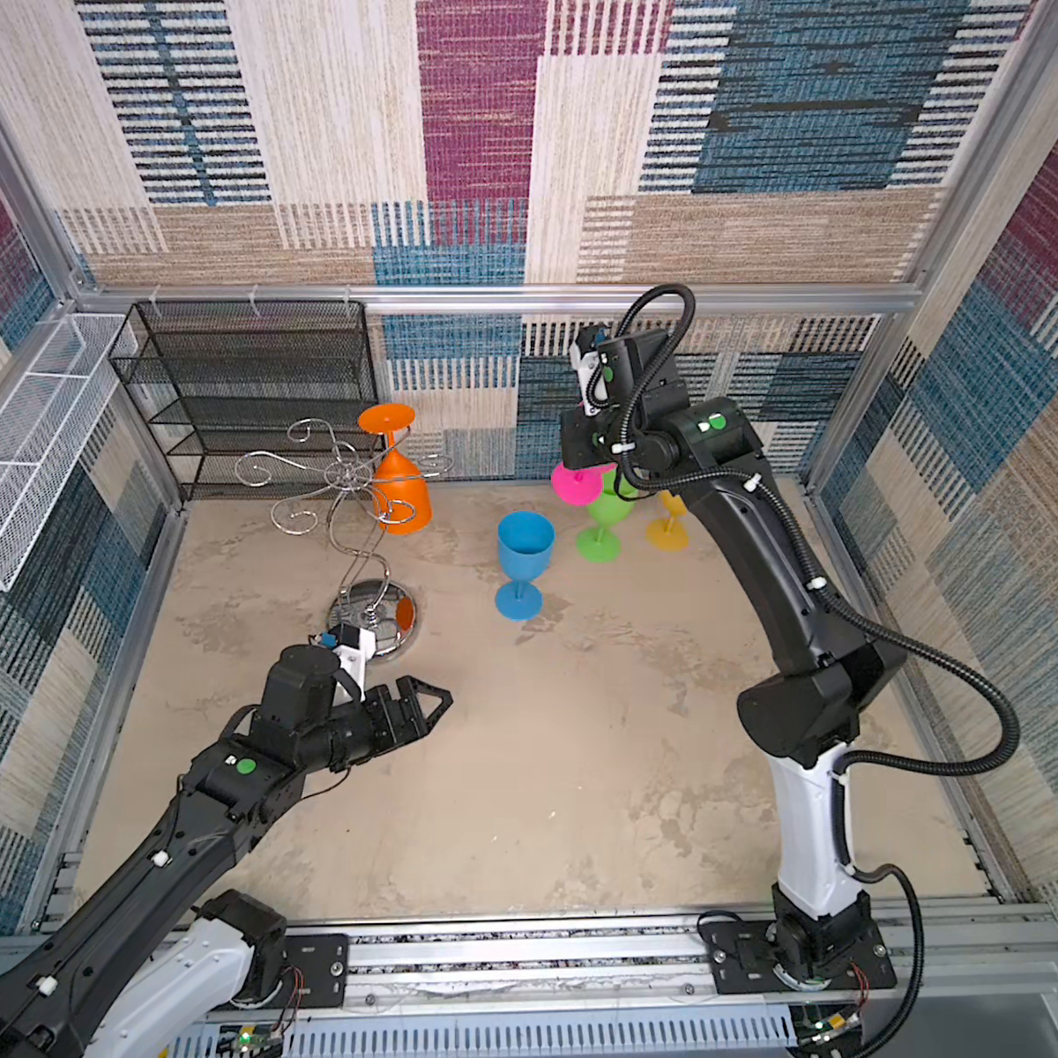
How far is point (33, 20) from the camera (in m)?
0.719
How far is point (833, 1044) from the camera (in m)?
0.716
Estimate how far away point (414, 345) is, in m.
1.062
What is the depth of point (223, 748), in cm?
58.1
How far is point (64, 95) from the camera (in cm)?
77.4
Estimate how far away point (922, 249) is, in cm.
94.8
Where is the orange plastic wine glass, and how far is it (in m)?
(402, 499), 0.936 m
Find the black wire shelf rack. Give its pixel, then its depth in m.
(238, 398), 1.122 m
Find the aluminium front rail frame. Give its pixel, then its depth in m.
(617, 990), 0.737 m
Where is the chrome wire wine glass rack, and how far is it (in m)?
(351, 481), 0.797 m
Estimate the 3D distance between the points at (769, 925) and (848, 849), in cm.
21.5
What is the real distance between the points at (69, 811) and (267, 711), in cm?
52.3
